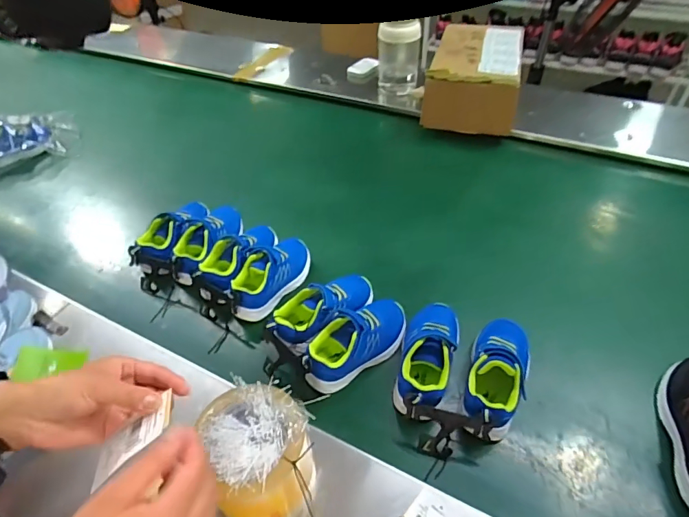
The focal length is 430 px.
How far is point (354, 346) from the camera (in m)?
0.556
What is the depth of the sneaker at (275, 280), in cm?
68.3
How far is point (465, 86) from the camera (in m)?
0.976
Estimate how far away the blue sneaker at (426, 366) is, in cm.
57.2
